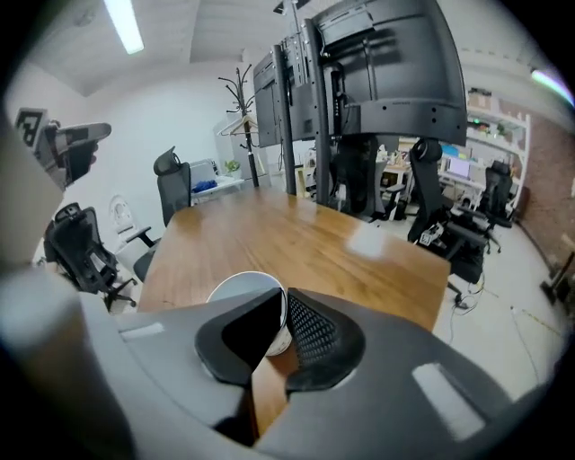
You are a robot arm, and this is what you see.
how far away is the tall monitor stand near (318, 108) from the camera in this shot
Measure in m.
about 0.349 meters
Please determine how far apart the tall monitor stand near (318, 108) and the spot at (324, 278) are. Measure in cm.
about 49.1 centimeters
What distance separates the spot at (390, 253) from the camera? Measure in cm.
about 23.6 centimeters
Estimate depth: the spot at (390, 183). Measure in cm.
about 233.2 centimeters
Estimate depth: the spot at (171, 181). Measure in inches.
about 30.1 inches
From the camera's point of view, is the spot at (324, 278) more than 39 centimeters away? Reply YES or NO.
NO
